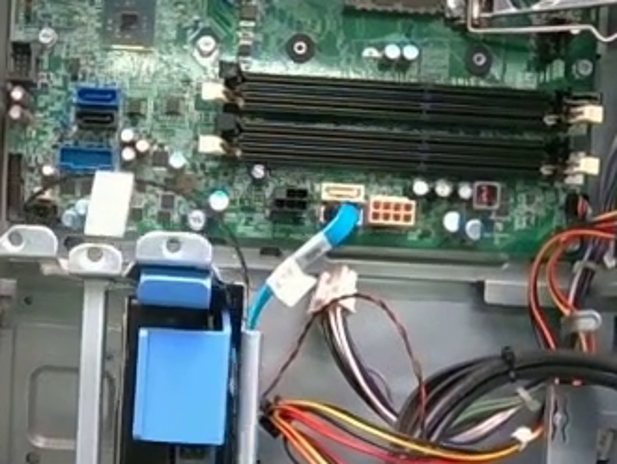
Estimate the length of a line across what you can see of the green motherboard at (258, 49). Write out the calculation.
True size ≈ 24.1 cm
Endpoints: (10, 42), (593, 60)
Apparent size = √((593 − 10)² + (60 − 42)²) = 583 px
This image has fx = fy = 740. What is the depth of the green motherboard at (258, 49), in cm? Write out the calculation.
Depth = focal length × true size / apparent size = 740 × 24.1 / 583 = 30.6 cm
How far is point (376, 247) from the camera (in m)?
0.316
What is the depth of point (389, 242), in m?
0.310
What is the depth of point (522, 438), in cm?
26.7
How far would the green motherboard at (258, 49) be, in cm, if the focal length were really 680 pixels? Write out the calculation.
Depth = focal length × true size / apparent size = 680 × 24.1 / 583 = 28.1 cm
